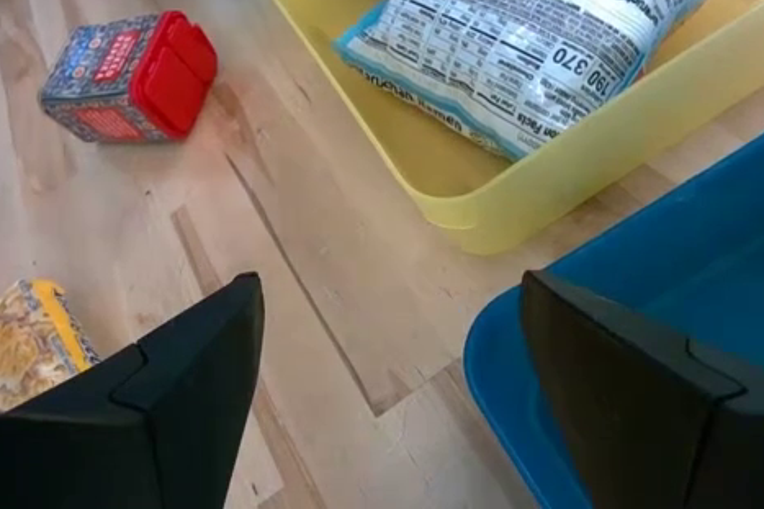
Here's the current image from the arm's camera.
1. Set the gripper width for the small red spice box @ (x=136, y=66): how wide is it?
about 9.6 centimeters
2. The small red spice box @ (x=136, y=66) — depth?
about 28.6 centimeters
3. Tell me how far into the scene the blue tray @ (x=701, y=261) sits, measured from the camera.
about 17.7 centimeters
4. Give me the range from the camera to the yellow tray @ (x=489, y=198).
about 16.2 centimeters
